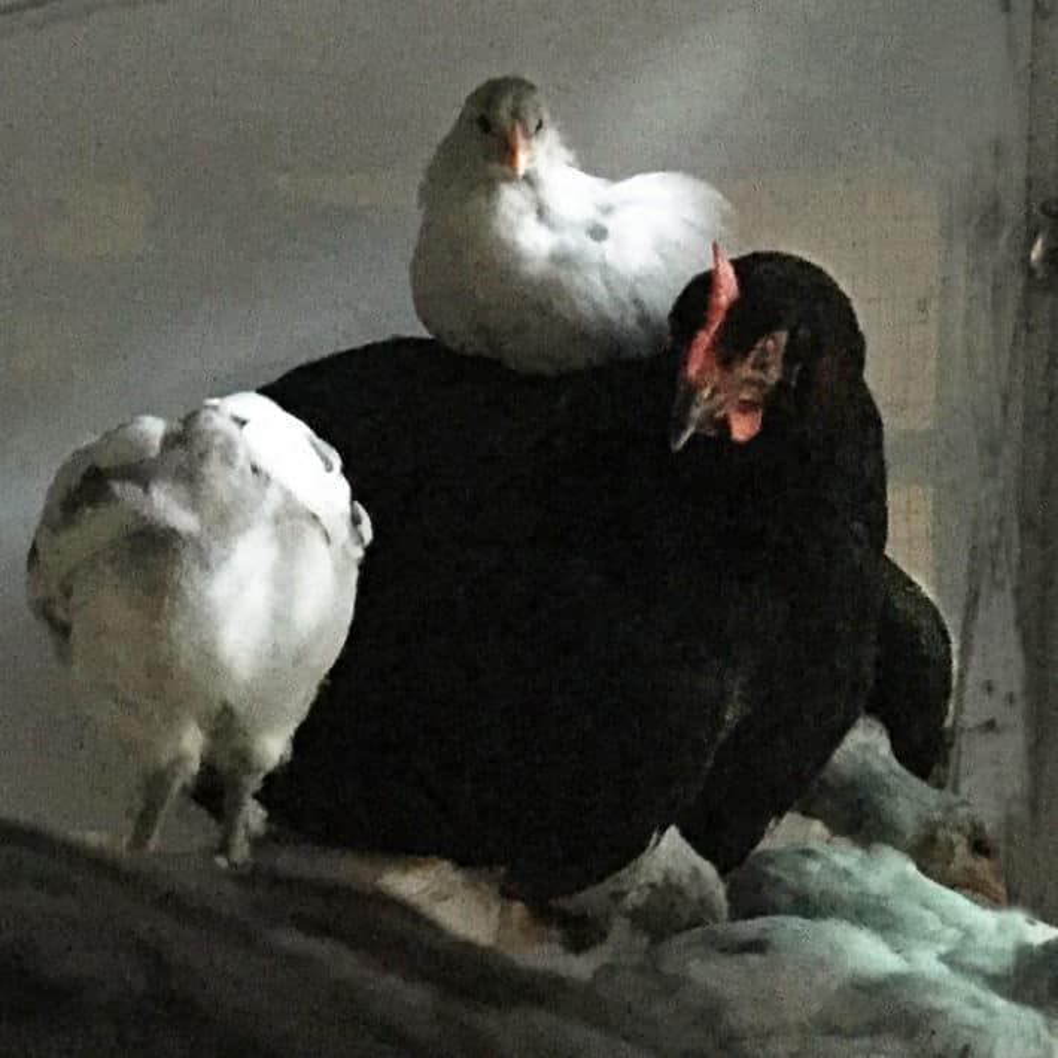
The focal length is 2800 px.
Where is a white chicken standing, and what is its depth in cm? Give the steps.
Position in the image: (201, 590)
Edge pixels: (210, 403), (224, 854)
Apparent size = sqrt((224 - 210)^2 + (854 - 403)^2) = 451 px
Real size: about 18.5 cm
Distance = focal length * real size / apparent size = 2800 * 18.5 / 451 = 114.9 cm
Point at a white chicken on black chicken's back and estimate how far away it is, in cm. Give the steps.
Position in the image: (549, 240)
Edge pixels: (420, 195), (680, 288)
Apparent size = sqrt((680 - 420)^2 + (288 - 195)^2) = 276 px
Real size: about 13.2 cm
Distance = focal length * real size / apparent size = 2800 * 13.2 / 276 = 133.9 cm
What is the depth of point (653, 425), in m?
1.249
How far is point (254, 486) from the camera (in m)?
1.147
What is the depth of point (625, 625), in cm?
121.5
